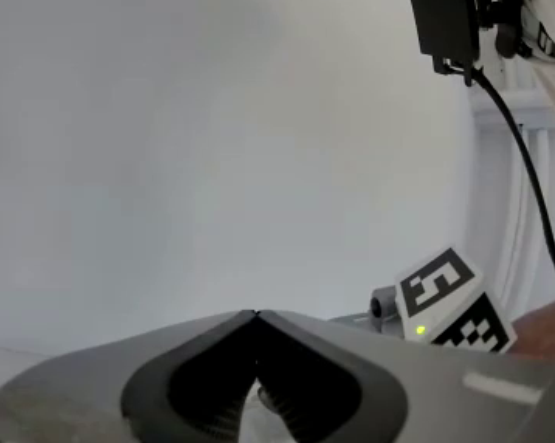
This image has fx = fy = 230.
Q: Determine whether the pale wall at (135, 70) is positioned farther from the camera than point (343, 200). (yes/no)
A: no
Q: I want to know how far point (143, 203) is from the camera. In millimeters, please. Leave out the unit.
A: 270
Q: Depth to point (338, 22), please. In millimeters, please. Leave out the unit.
A: 409
Q: How much distance separates the camera from point (45, 222)? In millimeters, please. Leave out the unit.
A: 199
Q: does point (394, 112) sit further than 300 millimeters away from the lens
(yes/no)
A: yes
Q: nearer the camera? point (183, 305) or point (51, 75)
A: point (51, 75)
Q: Point (143, 203) is how far from the pale wall at (135, 70)? In millimeters, please. Leave out the unit.
A: 176
Q: Tell me how far it is between point (45, 222) and point (343, 200). In millimeters, please. Leave out the unit.
A: 514
